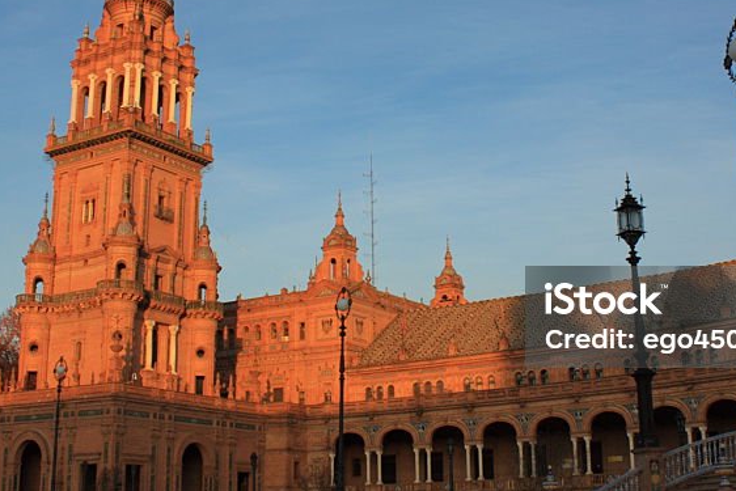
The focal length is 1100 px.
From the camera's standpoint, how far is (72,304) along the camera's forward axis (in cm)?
7085

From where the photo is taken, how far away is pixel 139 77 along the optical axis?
247 feet

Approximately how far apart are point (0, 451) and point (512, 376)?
104 feet

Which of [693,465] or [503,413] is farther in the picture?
[503,413]

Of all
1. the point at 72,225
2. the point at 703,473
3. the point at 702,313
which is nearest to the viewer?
the point at 703,473

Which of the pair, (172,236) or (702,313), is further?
(172,236)

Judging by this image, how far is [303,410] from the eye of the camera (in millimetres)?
73068

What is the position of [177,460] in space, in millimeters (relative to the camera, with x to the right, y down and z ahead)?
(-11098, 12471, 65235)

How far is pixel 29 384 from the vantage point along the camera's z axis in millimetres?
71467

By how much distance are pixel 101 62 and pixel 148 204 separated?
11.3m

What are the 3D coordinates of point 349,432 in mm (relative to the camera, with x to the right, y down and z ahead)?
(-1238, 12342, 73607)

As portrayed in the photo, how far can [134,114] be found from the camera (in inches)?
2860

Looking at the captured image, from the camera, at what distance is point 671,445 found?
60923mm

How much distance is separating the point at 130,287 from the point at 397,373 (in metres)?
20.0

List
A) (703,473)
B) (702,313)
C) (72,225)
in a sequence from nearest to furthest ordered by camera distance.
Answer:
(703,473), (702,313), (72,225)

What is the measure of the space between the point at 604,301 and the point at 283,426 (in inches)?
877

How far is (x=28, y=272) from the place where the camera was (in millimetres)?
73116

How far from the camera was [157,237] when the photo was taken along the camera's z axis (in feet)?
243

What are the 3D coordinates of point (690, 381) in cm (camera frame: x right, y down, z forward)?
(1677, 705, 5713)

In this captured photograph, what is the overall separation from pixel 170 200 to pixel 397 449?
22801 mm

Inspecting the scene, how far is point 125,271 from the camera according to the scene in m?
69.3

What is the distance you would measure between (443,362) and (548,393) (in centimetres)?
1210

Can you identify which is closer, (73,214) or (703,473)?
(703,473)
